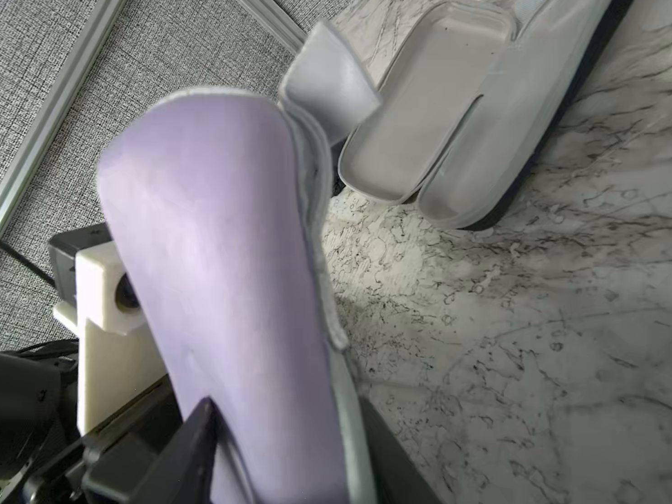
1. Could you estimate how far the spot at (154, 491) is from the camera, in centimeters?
5.7 centimeters.
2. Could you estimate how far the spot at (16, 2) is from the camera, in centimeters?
44.9 centimeters.
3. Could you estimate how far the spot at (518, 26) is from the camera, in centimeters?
28.0 centimeters.
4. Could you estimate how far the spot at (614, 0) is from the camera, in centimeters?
19.2 centimeters.
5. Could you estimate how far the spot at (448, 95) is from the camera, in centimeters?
28.8 centimeters.
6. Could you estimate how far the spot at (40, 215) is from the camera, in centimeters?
53.0 centimeters.
